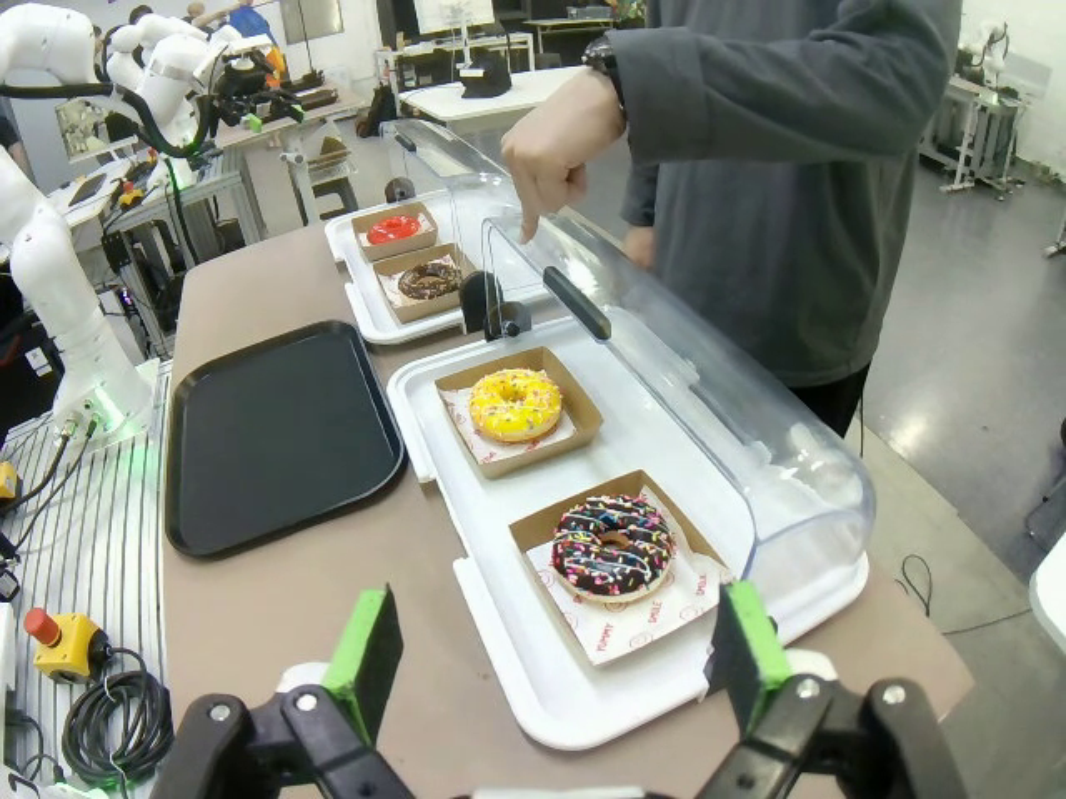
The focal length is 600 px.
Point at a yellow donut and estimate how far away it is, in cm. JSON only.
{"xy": [517, 403], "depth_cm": 58.2}
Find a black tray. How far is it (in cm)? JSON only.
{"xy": [283, 425], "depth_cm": 64.2}
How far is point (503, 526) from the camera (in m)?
0.510
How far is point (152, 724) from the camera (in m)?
0.481
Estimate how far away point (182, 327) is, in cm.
83.8
